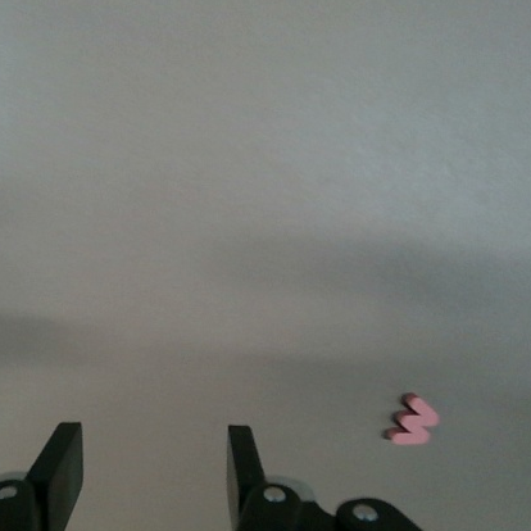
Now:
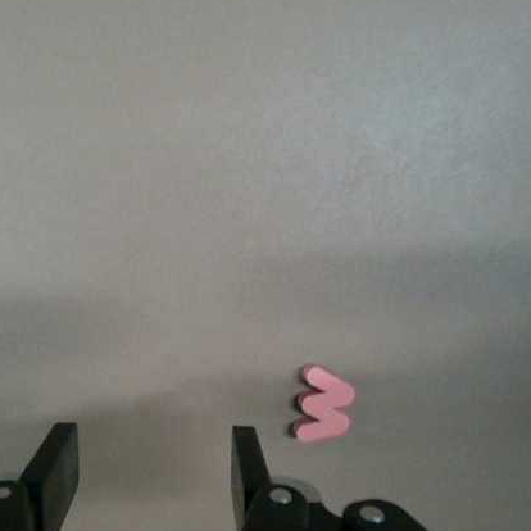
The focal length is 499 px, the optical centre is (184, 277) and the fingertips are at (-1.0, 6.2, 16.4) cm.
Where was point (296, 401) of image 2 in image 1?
[395, 416]
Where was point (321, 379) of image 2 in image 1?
[419, 405]
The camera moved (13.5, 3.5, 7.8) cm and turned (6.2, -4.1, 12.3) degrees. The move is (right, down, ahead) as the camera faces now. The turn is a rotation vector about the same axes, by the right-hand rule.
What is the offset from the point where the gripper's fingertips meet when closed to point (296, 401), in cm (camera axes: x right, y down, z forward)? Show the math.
Match in image 1: (395, 416)
Lens distortion: small
Without the rotation = (395, 416) rotated by (-6.2, 4.1, -12.3) degrees = (479, 426)
Shift in x = 479 - 296 = 183 px
Pixels from centre = 479 - 184 = 295 px
Depth = (focal length × move right - pixels from centre × move ahead) / shift = (499 × 13.5 - 295 × 7.8) / 183 = (6736.5 - 2301) / 183 = 4435.5 / 183 = 24.2 cm
Right of the camera = (x - centre x) × depth / focal length = (296 - 184) × 24.2 / 499 = 5.4 cm
Down from the camera = (y - centre y) × depth / focal length = (401 - 277) × 24.2 / 499 = 6.0 cm
Offset = (right, down, depth) - fingertips = (5.4, 6.0, 24.2) - (-1.0, 6.2, 16.4) = (6.4, -0.2, 7.8) cm
Between the fingers? no
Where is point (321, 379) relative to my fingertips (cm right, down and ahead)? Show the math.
Match in image 1: (419, 405)
Lens distortion: small
Without the rotation = (419, 405) rotated by (-6.2, 4.1, -12.3) degrees = (502, 409)
Shift in x = 502 - 321 = 181 px
Pixels from centre = 502 - 184 = 318 px
Depth = (focal length × move right - pixels from centre × move ahead) / shift = (499 × 13.5 - 318 × 7.8) / 181 = (6736.5 - 2480.4) / 181 = 4256.1 / 181 = 23.5 cm
Right of the camera = (x - centre x) × depth / focal length = (321 - 184) × 23.5 / 499 = 6.5 cm
Down from the camera = (y - centre y) × depth / focal length = (379 - 277) × 23.5 / 499 = 4.8 cm
Offset = (right, down, depth) - fingertips = (6.5, 4.8, 23.5) - (-1.0, 6.2, 16.4) = (7.5, -1.4, 7.1) cm
Between the fingers? no
